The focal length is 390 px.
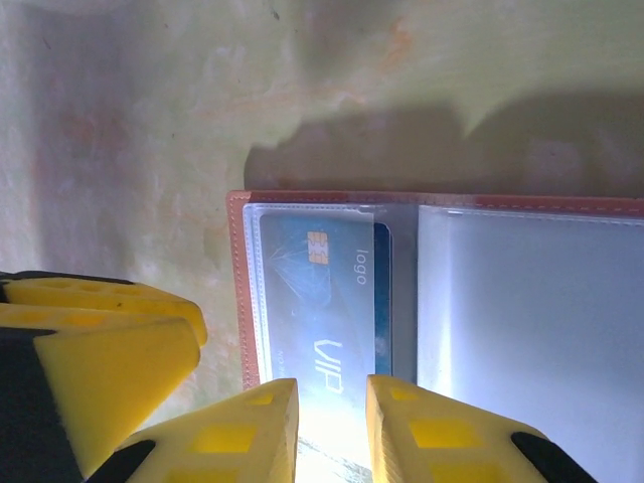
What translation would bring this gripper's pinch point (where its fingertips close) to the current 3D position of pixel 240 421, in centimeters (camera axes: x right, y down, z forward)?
(-1.7, -0.4, -2.3)

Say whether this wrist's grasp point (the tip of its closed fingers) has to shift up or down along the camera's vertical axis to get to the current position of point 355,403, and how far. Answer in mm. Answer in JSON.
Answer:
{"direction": "down", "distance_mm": 21}

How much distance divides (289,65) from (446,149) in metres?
0.066

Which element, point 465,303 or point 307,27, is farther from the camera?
point 307,27

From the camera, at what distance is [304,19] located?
13.3 centimetres

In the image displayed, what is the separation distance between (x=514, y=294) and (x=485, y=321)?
0.011m

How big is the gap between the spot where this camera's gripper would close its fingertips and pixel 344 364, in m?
0.046

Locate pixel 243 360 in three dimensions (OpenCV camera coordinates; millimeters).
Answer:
(-40, 57, 189)

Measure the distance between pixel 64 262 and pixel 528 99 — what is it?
12.72 inches

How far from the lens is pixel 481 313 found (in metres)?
0.106

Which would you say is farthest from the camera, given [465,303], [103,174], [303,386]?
[103,174]

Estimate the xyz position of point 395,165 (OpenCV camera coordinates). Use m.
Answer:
(0.023, -0.024, 0.124)

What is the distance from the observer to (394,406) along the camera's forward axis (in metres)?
0.074

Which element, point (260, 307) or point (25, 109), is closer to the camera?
point (260, 307)

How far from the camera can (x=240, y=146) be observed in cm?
16.2

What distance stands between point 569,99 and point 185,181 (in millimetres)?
158

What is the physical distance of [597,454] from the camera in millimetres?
96

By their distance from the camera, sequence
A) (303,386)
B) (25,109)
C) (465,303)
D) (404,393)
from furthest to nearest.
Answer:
(25,109) > (303,386) > (465,303) > (404,393)

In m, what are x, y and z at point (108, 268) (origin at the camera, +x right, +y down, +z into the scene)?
(-0.142, 0.017, 0.256)

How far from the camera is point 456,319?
11.1 cm

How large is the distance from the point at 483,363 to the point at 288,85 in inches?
4.44

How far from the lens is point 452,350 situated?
0.371 feet

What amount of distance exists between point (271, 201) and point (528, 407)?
106 millimetres

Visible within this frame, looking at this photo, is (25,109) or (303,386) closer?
(303,386)

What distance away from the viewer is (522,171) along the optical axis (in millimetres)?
104

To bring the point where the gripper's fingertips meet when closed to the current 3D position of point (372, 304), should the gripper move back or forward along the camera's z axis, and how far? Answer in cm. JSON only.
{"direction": "forward", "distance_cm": 3.3}

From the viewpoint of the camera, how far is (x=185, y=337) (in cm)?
11.1
